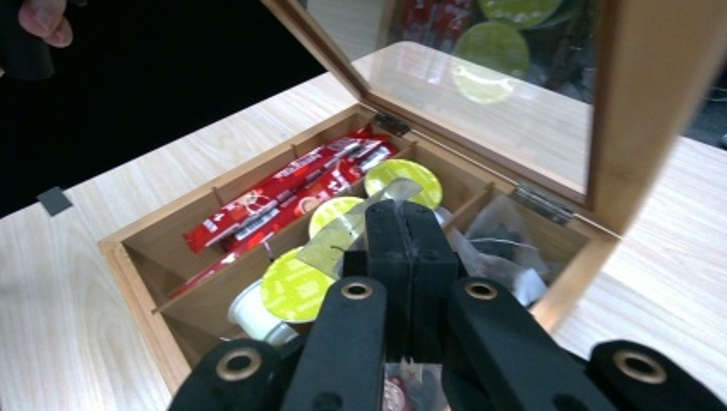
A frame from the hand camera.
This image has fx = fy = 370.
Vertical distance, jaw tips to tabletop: 16.6 centimeters.
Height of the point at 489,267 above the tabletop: 7.3 centimeters.
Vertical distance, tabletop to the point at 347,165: 7.9 centimeters.
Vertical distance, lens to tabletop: 25.1 centimeters.
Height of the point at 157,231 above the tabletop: 6.8 centimeters.
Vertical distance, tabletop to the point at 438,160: 7.3 centimeters.
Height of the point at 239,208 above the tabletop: 7.9 centimeters.
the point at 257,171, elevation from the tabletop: 7.2 centimeters.
